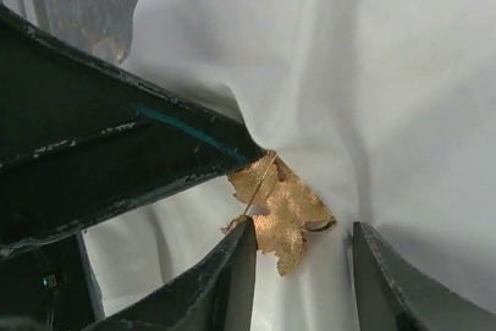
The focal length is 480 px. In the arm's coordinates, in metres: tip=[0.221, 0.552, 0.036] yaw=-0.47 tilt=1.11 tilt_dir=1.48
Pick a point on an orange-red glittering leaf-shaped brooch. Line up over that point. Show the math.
Orange-red glittering leaf-shaped brooch: at (265, 185)
Spot straight below the gripper: (323, 233)
Offset right in the picture ≈ -0.018 m
Offset up in the picture ≈ 0.016 m
Picture right, in the arm's axes = (cos(yaw), sin(yaw)) = (cos(-0.47), sin(-0.47)) = (0.892, -0.453)
Picture up, in the arm's axes = (-sin(yaw), cos(yaw)) = (0.453, 0.892)
Move = offset right × picture right + offset up × picture up = -0.018 × (0.892, -0.453) + 0.016 × (0.453, 0.892) = (-0.009, 0.022) m
New position = tip + move = (0.221, 0.552) + (-0.009, 0.022) = (0.212, 0.574) m
Length of the move = √((-0.009)² + 0.022²) = 0.024 m
Already lined up (within 0.02 m)? 0.024 ≥ 0.02, so no
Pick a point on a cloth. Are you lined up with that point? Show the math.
Cloth: at (466, 53)
Spot straight below the gripper: (323, 233)
Offset right in the picture ≈ 0.048 m
Offset up in the picture ≈ 0.051 m
Picture right, in the arm's axes = (cos(yaw), sin(yaw)) = (cos(-0.47), sin(-0.47)) = (0.892, -0.453)
Picture up, in the arm's axes = (-sin(yaw), cos(yaw)) = (0.453, 0.892)
Move = offset right × picture right + offset up × picture up = 0.048 × (0.892, -0.453) + 0.051 × (0.453, 0.892) = (0.066, 0.024) m
New position = tip + move = (0.221, 0.552) + (0.066, 0.024) = (0.287, 0.576) m
Length of the move = √(0.066² + 0.024²) = 0.070 m
Lined up (within 0.02 m)? 0.070 ≥ 0.02, so no
